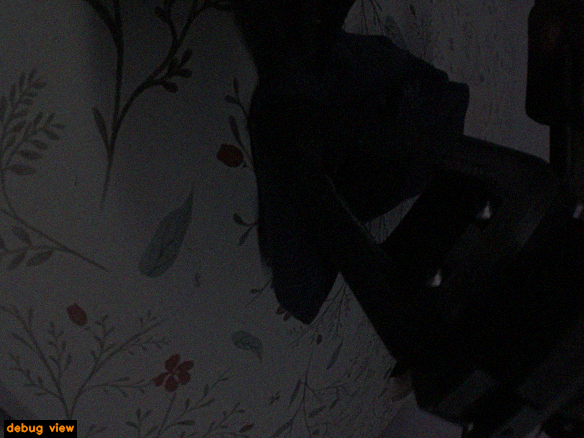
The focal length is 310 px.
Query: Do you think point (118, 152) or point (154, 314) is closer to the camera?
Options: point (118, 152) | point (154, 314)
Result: point (118, 152)
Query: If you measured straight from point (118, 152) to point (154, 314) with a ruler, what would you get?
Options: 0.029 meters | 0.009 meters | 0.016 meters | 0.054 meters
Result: 0.054 meters
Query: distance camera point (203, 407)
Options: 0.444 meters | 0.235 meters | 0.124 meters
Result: 0.124 meters
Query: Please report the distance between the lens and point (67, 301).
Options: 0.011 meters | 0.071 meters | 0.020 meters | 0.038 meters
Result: 0.071 meters
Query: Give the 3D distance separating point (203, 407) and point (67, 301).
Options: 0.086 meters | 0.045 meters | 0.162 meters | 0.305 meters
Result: 0.086 meters
